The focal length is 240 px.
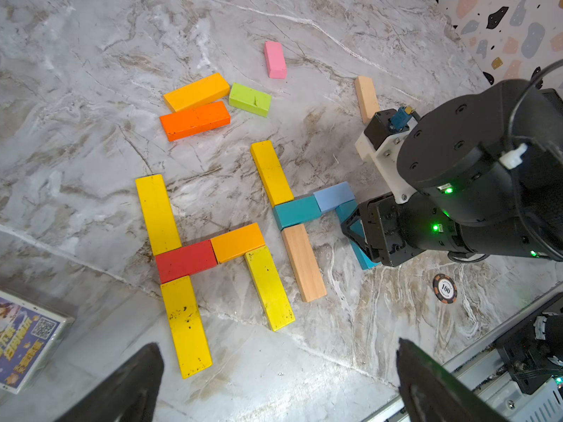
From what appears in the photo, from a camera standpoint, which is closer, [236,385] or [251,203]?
[236,385]

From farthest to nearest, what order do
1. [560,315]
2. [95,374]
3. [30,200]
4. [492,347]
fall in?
[560,315] > [492,347] > [30,200] > [95,374]

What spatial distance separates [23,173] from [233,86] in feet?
0.890

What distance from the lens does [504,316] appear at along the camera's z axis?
1.185ft

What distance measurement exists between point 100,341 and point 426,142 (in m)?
0.326

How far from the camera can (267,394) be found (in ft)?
0.817

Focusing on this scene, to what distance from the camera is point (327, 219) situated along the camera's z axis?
341 millimetres

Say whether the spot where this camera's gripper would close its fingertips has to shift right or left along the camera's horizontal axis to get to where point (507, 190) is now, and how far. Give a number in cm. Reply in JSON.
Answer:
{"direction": "right", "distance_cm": 12.4}

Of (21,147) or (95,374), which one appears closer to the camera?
(95,374)

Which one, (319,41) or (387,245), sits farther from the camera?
(319,41)

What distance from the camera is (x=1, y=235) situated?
0.237m

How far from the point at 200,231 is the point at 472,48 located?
813 mm

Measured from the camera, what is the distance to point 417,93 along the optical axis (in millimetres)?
495

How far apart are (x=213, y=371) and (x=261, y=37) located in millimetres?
487

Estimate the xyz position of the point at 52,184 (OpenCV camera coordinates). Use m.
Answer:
(-0.258, -0.028, 0.265)

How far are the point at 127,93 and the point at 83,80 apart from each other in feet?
0.178

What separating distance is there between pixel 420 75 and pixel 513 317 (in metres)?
0.455

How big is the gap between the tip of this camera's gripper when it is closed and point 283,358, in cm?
20.1

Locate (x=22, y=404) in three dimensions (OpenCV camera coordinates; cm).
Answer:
(-22.9, 15.9, 19.9)

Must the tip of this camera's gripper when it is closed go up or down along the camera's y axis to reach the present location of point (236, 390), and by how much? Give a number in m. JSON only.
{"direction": "down", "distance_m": 0.123}

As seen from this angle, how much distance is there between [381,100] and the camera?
1.504 ft

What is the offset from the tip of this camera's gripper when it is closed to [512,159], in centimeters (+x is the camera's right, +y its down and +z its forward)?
(11.3, -7.7, 2.4)

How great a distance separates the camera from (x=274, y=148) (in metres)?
0.359

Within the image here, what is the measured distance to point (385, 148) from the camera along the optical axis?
0.252m

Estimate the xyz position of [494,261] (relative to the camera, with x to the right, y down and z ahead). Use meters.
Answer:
(0.352, 0.079, 0.394)

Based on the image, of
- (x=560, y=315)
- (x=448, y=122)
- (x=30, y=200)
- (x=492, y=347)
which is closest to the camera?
(x=448, y=122)

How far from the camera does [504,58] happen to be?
592mm
